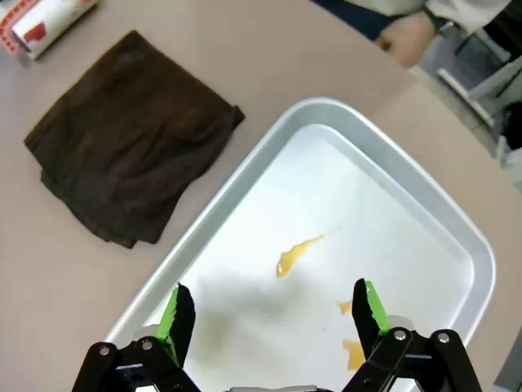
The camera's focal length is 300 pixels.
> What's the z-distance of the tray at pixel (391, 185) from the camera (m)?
roughly 0.277 metres
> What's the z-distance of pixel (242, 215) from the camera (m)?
roughly 0.250 metres
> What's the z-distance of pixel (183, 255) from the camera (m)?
roughly 0.222 metres
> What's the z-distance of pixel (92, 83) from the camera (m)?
roughly 0.241 metres
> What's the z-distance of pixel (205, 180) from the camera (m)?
roughly 0.253 metres
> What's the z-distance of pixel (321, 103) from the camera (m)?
roughly 0.254 metres
